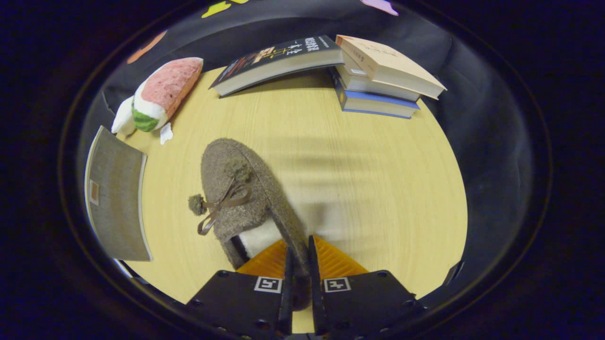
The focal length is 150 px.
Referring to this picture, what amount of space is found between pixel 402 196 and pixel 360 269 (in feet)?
0.48

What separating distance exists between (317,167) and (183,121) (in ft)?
1.02

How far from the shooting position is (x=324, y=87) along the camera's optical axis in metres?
0.27

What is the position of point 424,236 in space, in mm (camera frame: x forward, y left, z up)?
(156, -176, -110)

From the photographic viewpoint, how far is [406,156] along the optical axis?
0.684 ft

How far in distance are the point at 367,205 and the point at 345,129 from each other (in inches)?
5.30

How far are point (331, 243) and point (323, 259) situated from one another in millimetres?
65

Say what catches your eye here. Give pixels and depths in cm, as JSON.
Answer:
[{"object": "pale wooden table", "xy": [359, 188], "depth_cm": 18.5}]

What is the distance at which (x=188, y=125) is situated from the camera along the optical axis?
22.4 cm

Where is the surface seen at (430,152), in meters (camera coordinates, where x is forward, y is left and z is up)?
(0.216, -0.235, 0.044)

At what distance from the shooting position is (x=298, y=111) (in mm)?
235

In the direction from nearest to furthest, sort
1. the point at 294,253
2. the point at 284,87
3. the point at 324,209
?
the point at 294,253 < the point at 324,209 < the point at 284,87

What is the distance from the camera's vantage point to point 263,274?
2.91 inches

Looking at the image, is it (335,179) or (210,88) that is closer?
(335,179)

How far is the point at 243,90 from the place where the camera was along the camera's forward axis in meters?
0.26

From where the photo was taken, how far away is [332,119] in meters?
0.23

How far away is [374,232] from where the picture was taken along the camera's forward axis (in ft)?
0.53

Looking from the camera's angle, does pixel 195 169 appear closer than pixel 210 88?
Yes
